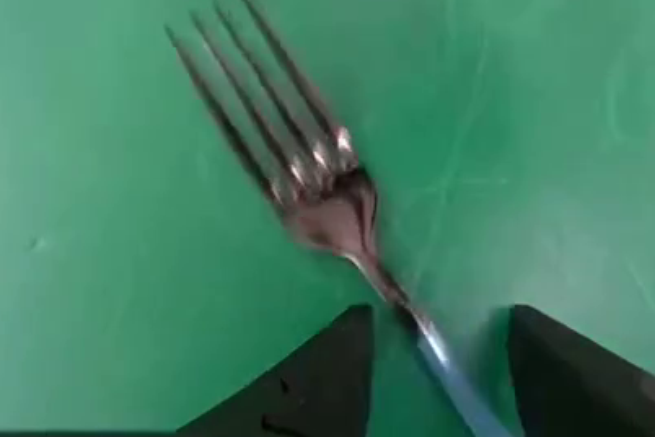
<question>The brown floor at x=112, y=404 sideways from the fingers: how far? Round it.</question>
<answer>I can't see the brown floor here.</answer>
